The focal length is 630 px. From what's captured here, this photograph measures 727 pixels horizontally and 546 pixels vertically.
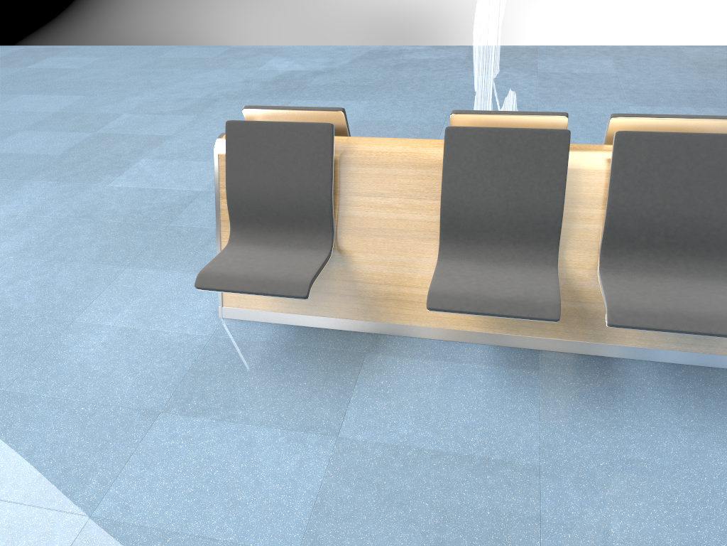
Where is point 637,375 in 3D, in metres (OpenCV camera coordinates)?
(1.12, 0.42, 2.57)

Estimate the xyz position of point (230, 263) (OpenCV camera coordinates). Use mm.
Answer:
(-570, -41, 2698)

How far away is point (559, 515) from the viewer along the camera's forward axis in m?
2.04

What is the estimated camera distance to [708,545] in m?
1.93

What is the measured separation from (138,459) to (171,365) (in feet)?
1.71

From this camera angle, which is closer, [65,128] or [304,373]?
[304,373]

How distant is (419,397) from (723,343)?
1251 millimetres

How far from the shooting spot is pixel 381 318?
287 cm

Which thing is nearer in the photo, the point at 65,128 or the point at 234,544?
the point at 234,544

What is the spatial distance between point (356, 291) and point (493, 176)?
2.62 ft

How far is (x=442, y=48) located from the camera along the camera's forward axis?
23.6 ft

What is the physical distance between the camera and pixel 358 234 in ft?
9.20

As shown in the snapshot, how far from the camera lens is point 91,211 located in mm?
4116

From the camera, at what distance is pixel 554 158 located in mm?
2483

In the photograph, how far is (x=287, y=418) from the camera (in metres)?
2.47

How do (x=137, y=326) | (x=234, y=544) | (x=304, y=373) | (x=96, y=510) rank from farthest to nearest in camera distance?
(x=137, y=326) > (x=304, y=373) > (x=96, y=510) > (x=234, y=544)

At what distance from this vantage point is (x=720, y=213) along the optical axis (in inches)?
93.9

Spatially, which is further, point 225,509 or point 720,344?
point 720,344

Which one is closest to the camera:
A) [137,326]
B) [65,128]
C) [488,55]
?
[137,326]

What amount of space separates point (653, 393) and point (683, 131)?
1060 mm

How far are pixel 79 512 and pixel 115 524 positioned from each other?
0.15 m

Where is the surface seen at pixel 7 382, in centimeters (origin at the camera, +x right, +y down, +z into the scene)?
(-155, 48, 274)

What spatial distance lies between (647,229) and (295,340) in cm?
155
